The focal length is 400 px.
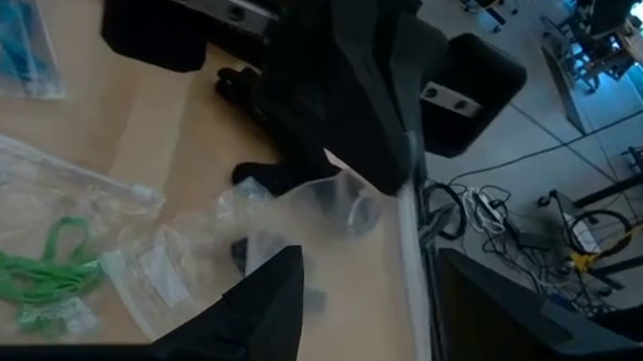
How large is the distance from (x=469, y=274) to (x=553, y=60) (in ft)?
17.17

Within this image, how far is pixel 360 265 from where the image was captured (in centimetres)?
43.4

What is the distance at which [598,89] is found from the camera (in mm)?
4550

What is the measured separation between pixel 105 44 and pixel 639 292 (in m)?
3.41

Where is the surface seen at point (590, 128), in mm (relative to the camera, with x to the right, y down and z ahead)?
(2745, -527, 4034)

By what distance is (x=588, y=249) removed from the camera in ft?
7.08

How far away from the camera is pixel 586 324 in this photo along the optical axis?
0.204 feet

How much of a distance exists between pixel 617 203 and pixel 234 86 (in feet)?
10.45

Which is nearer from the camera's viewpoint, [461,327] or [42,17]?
[461,327]

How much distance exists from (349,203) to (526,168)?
2750 mm

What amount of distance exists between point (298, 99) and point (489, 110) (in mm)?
107

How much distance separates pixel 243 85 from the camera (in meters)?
0.43

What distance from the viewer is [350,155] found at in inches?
5.66

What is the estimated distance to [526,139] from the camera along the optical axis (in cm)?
302.5

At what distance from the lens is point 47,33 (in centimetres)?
33.7

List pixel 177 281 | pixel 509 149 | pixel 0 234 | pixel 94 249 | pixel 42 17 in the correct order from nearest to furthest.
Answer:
pixel 0 234, pixel 94 249, pixel 177 281, pixel 42 17, pixel 509 149

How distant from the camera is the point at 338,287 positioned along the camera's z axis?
0.40m

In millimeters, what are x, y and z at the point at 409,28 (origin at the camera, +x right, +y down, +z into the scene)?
(36, -61, 163)

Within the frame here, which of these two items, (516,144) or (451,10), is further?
(451,10)

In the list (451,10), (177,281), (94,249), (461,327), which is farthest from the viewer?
(451,10)

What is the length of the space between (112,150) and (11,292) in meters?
0.13

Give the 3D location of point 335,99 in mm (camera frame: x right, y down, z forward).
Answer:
(5, -30, 150)

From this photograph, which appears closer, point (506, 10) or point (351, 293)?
point (351, 293)
